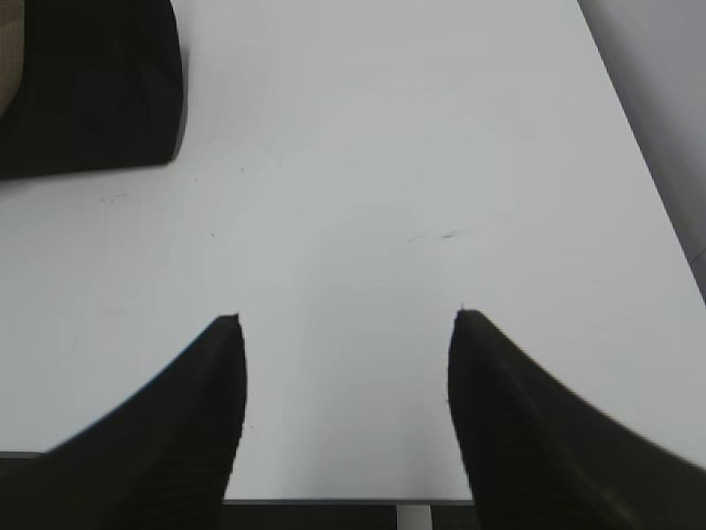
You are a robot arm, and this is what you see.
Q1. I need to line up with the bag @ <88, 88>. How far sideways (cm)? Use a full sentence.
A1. The horizontal offset in the image from the tool tip to the bag @ <88, 88> is 17.3 cm to the left.

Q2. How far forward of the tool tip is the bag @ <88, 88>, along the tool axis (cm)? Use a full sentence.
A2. Measured along the approach axis, the fingertips are short of the bag @ <88, 88> by 28.8 cm.

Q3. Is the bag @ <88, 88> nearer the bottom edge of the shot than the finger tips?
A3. No.

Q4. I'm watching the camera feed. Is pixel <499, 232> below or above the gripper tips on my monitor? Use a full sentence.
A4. Pixel <499, 232> appears above the gripper tips in the image.

